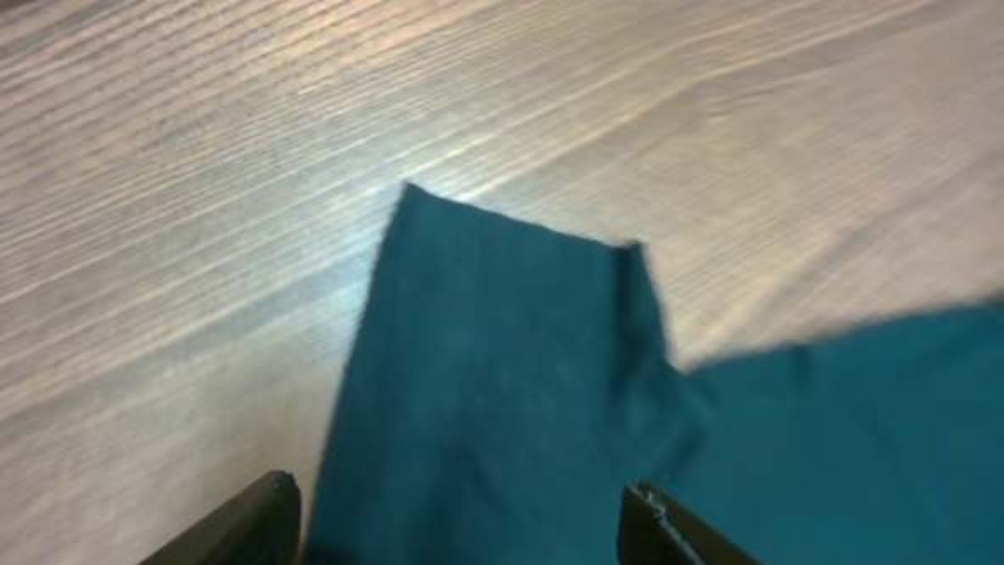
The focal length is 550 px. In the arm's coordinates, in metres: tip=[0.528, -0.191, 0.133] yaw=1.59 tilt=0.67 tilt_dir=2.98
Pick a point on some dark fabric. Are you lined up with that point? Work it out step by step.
Dark fabric: pixel (519, 408)
Spot straight below the gripper: (413, 453)
Offset right in the picture ≈ 0.045 m
Offset up in the picture ≈ 0.019 m
Picture right, in the arm's axes = (cos(yaw), sin(yaw)) = (cos(1.59), sin(1.59)) = (-0.019, 1.000)
Picture up, in the arm's axes = (-sin(yaw), cos(yaw)) = (-1.000, -0.019)
Move = offset right × picture right + offset up × picture up = 0.045 × (-0.019, 1.000) + 0.019 × (-1.000, -0.019) = (-0.020, 0.045) m
Goal = tip + move = (0.528, -0.191) + (-0.020, 0.045) = (0.508, -0.146) m
Distance to move = √((-0.020)² + 0.045²) = 0.049 m
Lined up (within 0.02 m)? 0.049 ≥ 0.02, so no
